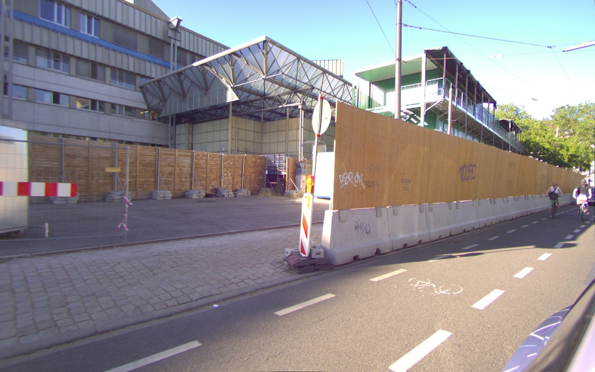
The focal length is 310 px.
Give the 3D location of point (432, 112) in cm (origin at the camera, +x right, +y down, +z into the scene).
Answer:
(823, -395, 1822)

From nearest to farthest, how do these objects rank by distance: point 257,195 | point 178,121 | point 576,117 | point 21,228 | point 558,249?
1. point 21,228
2. point 558,249
3. point 257,195
4. point 178,121
5. point 576,117

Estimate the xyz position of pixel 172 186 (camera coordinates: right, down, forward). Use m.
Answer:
(-6.38, 0.19, 16.21)

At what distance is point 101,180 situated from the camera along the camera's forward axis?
13523mm

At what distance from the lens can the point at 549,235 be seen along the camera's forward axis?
9533 mm

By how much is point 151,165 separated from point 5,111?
1434 centimetres

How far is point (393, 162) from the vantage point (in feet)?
23.8

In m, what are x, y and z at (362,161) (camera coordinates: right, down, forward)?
(1.44, -0.42, 6.42)

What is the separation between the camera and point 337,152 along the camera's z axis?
5.86 metres

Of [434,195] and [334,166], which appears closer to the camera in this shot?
[334,166]

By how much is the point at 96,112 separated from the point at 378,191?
87.6ft

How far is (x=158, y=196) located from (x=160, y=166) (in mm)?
1669

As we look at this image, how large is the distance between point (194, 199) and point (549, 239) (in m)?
14.2

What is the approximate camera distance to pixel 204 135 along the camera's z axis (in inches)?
1094

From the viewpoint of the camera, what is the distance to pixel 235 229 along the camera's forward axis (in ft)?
27.4

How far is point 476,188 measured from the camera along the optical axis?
1104cm

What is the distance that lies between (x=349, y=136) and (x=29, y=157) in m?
12.3

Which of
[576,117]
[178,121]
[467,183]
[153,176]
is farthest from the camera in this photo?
[576,117]

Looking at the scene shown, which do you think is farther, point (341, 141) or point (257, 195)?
point (257, 195)

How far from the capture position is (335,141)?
19.2ft

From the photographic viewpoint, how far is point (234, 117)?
979 inches

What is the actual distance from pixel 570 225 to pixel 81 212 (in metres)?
17.4

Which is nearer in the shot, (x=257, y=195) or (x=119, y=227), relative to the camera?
(x=119, y=227)
